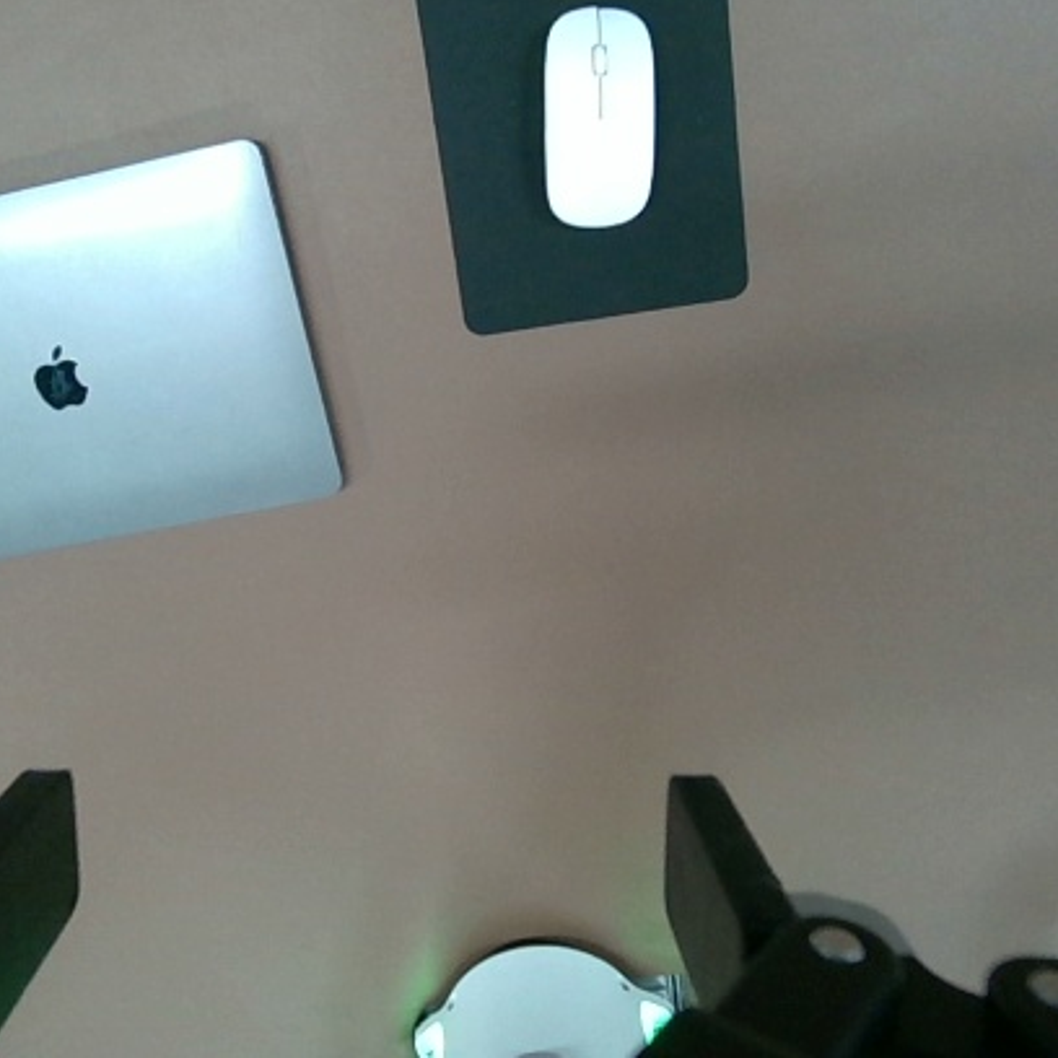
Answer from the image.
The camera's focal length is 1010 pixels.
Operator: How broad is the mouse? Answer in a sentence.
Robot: The mouse measures 2.3 in across.
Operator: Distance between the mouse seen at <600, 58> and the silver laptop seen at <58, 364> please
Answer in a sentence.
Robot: The distance of the mouse seen at <600, 58> from the silver laptop seen at <58, 364> is about 13.9 in.
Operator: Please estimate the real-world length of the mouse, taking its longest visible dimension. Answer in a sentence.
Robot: Measured along its longest side, the mouse is about 4.5 in.
